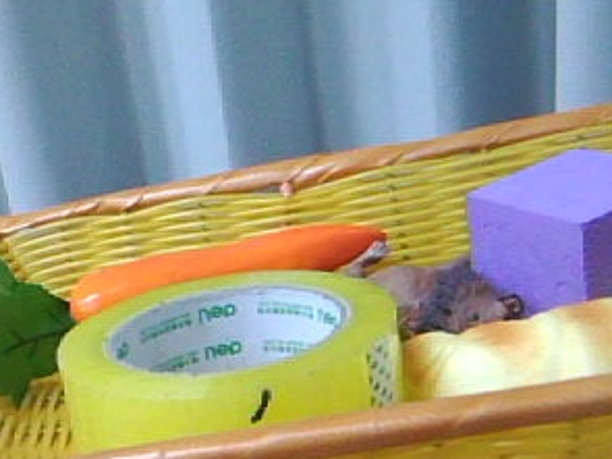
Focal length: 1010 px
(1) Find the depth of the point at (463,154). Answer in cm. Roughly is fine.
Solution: That's 49 centimetres.
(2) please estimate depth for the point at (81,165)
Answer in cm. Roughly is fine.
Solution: Estimated at 71 centimetres.
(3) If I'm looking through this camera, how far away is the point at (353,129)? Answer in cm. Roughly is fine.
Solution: That's 72 centimetres.
